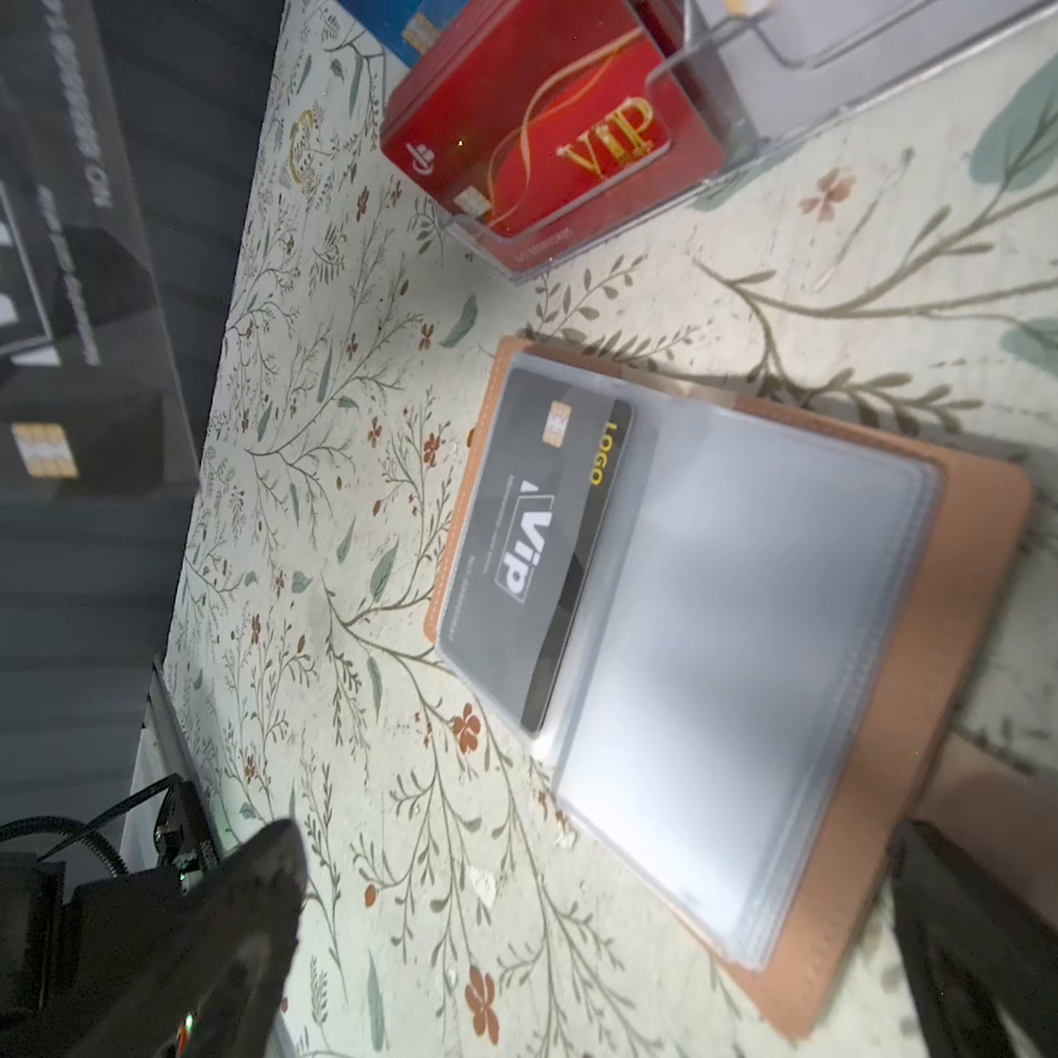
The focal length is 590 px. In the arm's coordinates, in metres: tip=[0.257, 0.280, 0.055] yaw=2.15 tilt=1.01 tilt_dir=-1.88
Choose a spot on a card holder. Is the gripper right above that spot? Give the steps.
Card holder: pixel (976, 587)
Going straight down, the gripper lands at: (722, 816)
Error right in the image ≈ 0.050 m
Error up in the image ≈ 0.038 m
Image right, in the arm's axes = (cos(yaw), sin(yaw)) = (cos(2.15), sin(2.15)) = (-0.547, 0.837)
Image up, in the arm's axes = (-sin(yaw), cos(yaw)) = (-0.837, -0.547)
Move = error right × image right + error up × image up = 0.050 × (-0.547, 0.837) + 0.038 × (-0.837, -0.547) = (-0.059, 0.021) m
Goal = tip + move = (0.257, 0.280) + (-0.059, 0.021) = (0.198, 0.301) m
Length of the move = √((-0.059)² + 0.021²) = 0.063 m
Lined up (within 0.02 m)? 0.063 ≥ 0.02, so no
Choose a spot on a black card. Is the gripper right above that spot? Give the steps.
Black card: pixel (41, 367)
Going straight down, the gripper lands at: (722, 816)
Error right in the image ≈ -0.074 m
Error up in the image ≈ 0.079 m
Image right, in the arm's axes = (cos(yaw), sin(yaw)) = (cos(2.15), sin(2.15)) = (-0.547, 0.837)
Image up, in the arm's axes = (-sin(yaw), cos(yaw)) = (-0.837, -0.547)
Move = error right × image right + error up × image up = -0.074 × (-0.547, 0.837) + 0.079 × (-0.837, -0.547) = (-0.026, -0.105) m
Goal = tip + move = (0.257, 0.280) + (-0.026, -0.105) = (0.231, 0.175) m
Length of the move = √((-0.026)² + (-0.105)²) = 0.108 m
Lined up (within 0.02 m)? 0.108 ≥ 0.02, so no
